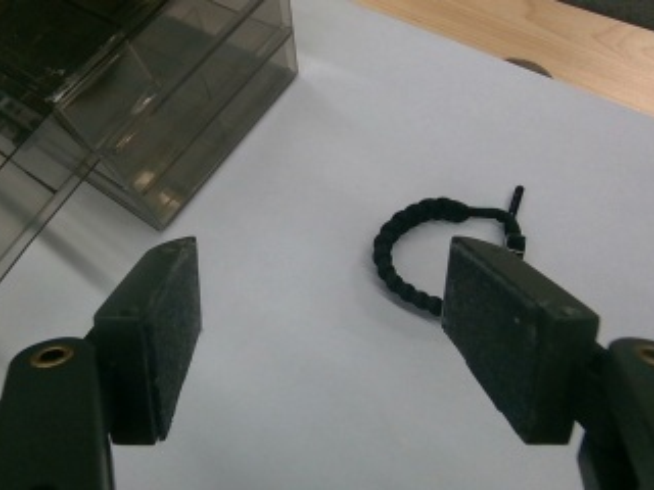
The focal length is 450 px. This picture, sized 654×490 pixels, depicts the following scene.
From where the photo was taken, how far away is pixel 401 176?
0.822ft

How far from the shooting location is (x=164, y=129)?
0.202m

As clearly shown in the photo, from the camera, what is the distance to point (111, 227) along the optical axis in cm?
24.6

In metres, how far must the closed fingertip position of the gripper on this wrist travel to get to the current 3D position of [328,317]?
0.112

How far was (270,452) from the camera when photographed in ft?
0.648

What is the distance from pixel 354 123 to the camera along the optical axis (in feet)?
0.872

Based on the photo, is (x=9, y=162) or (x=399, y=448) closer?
(x=9, y=162)

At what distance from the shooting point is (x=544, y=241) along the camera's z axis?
23.2 cm

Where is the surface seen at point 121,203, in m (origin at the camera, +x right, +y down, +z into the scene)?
(-0.116, -0.024, 0.242)

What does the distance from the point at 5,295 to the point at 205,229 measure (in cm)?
11.9

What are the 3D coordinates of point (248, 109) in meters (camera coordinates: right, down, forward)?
(-0.046, -0.078, 0.252)

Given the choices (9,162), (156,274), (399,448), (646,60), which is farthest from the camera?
(646,60)

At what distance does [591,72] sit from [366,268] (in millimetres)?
201

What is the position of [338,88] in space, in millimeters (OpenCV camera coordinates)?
(6, -97, 277)

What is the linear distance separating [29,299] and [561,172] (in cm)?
29.7

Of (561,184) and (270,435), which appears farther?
(561,184)

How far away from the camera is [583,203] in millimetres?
240

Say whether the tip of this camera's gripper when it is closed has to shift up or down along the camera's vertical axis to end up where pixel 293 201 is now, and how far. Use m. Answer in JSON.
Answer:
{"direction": "up", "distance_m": 0.031}

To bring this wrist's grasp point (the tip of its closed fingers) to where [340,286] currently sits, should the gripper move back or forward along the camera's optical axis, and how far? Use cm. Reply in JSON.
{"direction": "forward", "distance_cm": 11.4}

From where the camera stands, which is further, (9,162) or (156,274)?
(9,162)

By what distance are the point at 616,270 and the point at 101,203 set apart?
276mm

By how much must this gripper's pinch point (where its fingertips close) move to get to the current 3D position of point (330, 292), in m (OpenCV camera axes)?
(0.002, 0.018, 0.113)

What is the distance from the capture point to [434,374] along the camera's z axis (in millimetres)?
208

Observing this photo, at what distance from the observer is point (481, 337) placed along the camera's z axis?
0.090 meters

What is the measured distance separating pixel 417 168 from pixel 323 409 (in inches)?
5.42

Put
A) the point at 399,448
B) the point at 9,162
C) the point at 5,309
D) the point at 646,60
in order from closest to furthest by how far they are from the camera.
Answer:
the point at 9,162, the point at 399,448, the point at 5,309, the point at 646,60

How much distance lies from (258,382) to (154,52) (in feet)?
0.504
